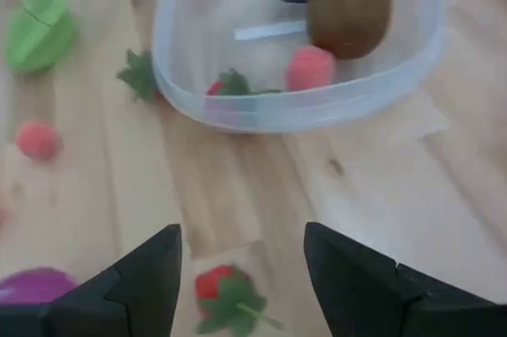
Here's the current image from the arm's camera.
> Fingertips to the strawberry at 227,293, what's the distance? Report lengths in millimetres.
~56 mm
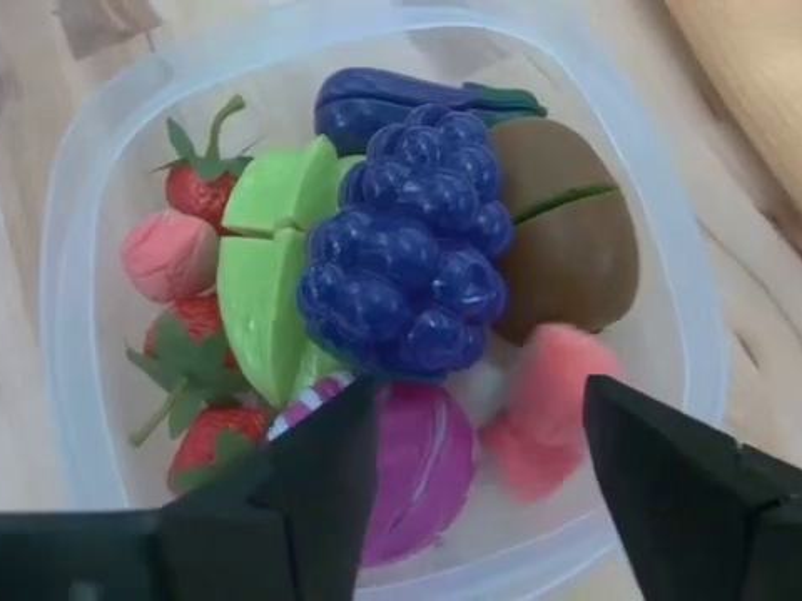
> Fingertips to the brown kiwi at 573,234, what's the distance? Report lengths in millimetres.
~50 mm
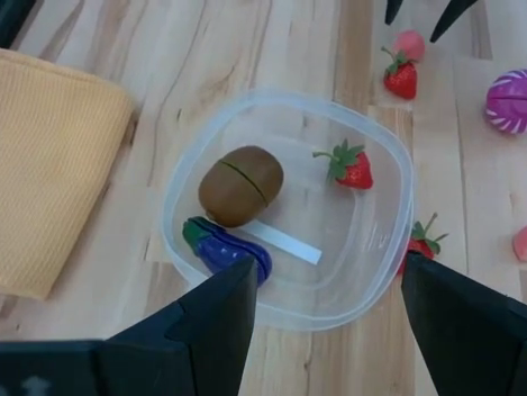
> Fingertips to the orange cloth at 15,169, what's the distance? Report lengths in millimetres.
~286 mm
